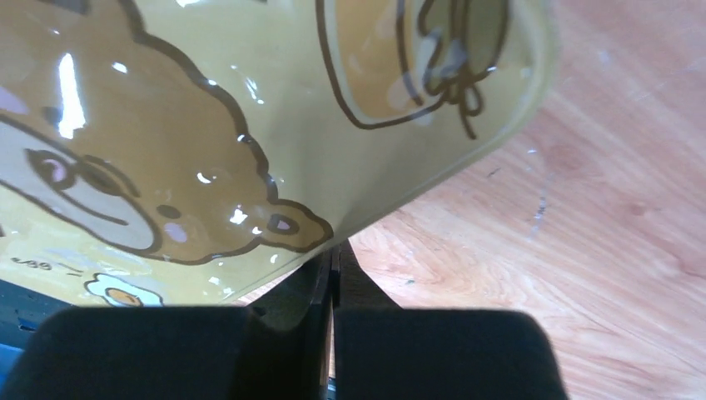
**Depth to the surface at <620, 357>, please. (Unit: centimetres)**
25.2

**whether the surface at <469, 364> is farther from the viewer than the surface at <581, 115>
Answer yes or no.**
no

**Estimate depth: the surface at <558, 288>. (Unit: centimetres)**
20.6

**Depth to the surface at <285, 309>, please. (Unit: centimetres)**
7.5

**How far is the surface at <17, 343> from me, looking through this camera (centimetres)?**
31.1

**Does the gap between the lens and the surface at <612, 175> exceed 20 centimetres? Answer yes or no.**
no

